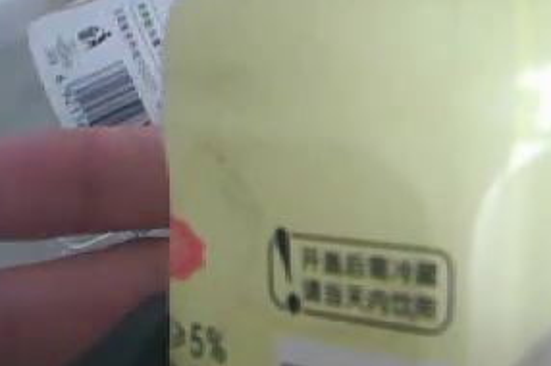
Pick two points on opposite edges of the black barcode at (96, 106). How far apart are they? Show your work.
True span ~ 1.4 cm
Edges: (75, 116), (137, 89)
Apparent span = sqrt((137 - 75)**2 + (116 - 89)**2) = 68 px
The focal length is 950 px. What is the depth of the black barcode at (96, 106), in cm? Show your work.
Distance = focal length * true span / apparent span = 950 * 1.4 / 68 = 19.6 cm
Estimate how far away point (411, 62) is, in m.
0.081
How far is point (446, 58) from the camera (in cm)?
8.1
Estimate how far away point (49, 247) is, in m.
0.255
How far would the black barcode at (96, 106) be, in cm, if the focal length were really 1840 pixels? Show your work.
Distance = focal length * true span / apparent span = 1840 * 1.4 / 68 = 37.9 cm
